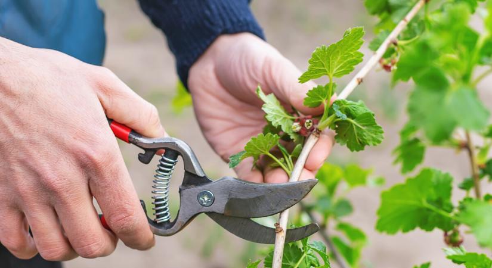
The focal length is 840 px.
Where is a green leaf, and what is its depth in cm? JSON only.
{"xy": [417, 203], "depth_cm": 56.3}
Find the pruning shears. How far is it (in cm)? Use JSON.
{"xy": [212, 194], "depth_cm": 54.1}
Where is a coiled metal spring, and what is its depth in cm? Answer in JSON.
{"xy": [163, 186], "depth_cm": 55.0}
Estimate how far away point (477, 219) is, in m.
0.499
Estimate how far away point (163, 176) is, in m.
0.547
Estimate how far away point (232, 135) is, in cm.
64.8
